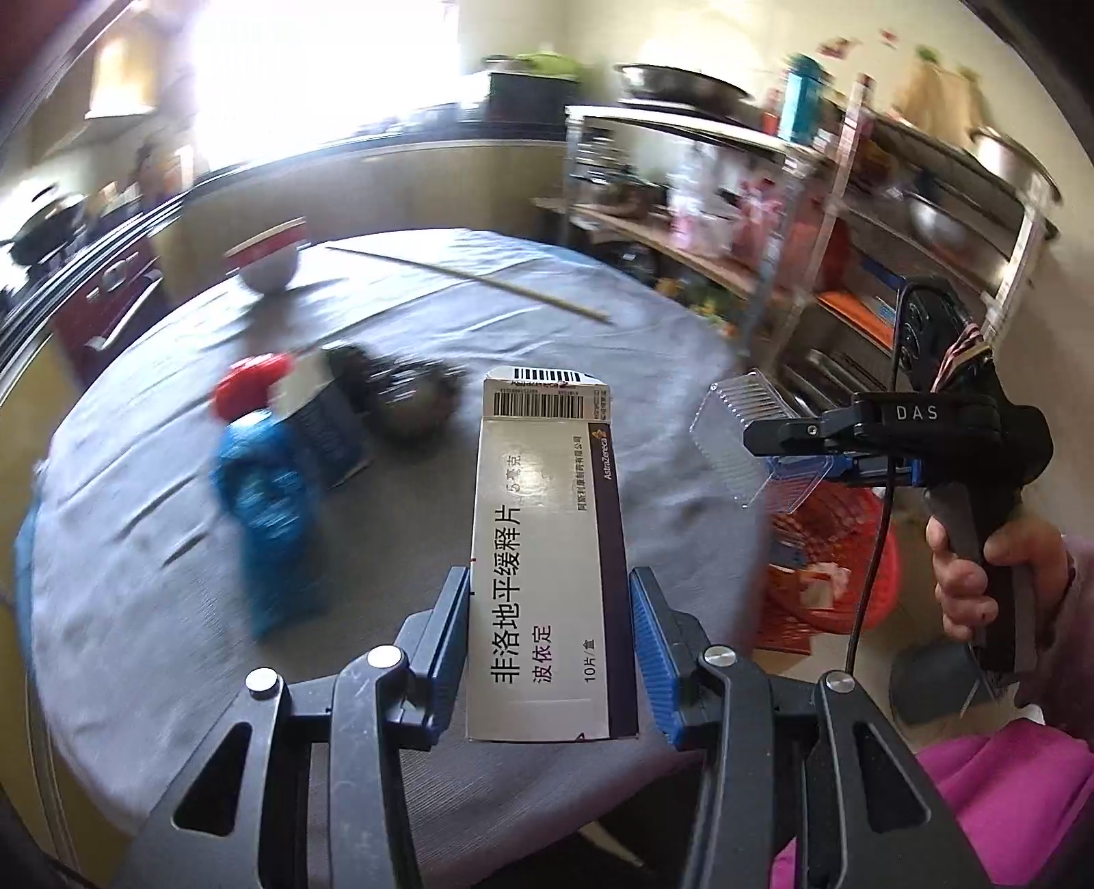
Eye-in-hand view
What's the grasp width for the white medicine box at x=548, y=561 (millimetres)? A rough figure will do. 44 mm
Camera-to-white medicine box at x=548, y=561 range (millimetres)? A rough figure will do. 116 mm
